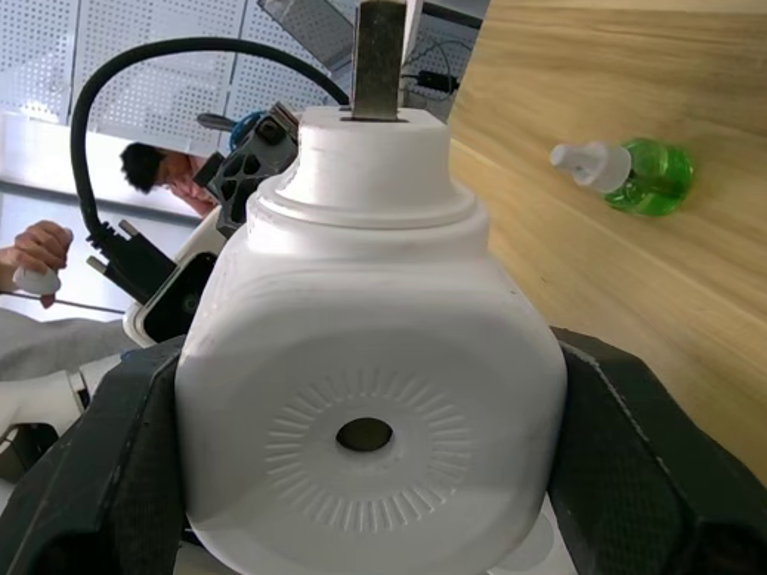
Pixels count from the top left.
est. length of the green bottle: 8.1cm
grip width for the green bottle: 3.9cm
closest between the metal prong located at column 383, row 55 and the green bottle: the metal prong
